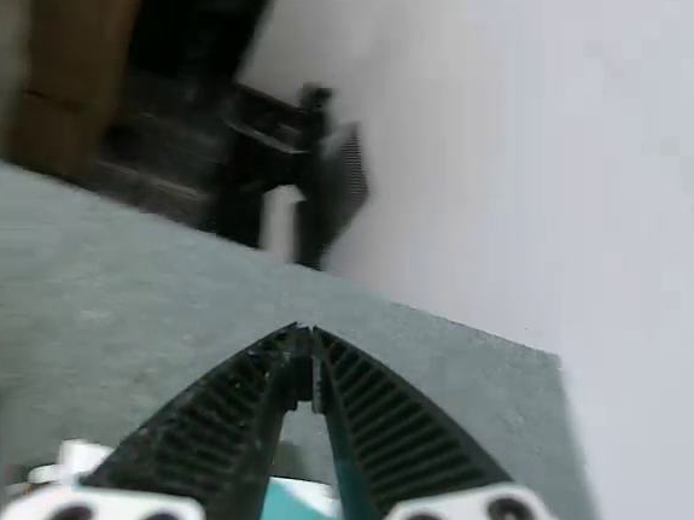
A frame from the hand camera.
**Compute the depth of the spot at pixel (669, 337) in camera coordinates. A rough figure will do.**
0.47 m

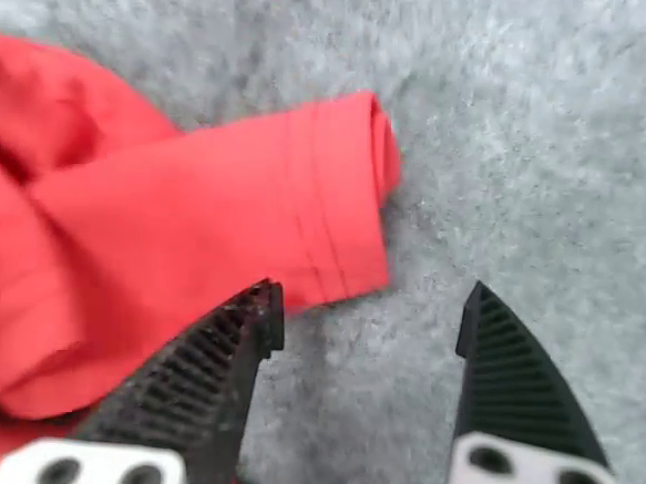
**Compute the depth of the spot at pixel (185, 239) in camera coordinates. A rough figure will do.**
0.14 m

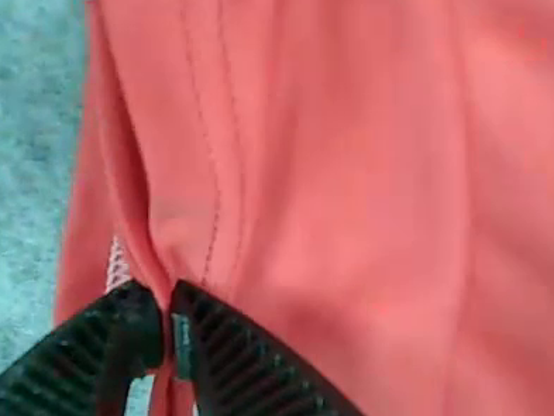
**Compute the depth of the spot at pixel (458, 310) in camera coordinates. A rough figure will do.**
0.13 m

